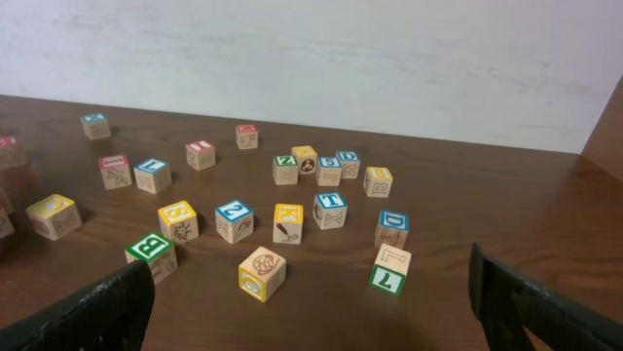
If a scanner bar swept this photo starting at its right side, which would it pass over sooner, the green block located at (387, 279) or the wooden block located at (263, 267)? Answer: The green block
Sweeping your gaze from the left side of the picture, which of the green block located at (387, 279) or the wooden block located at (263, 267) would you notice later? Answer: The green block
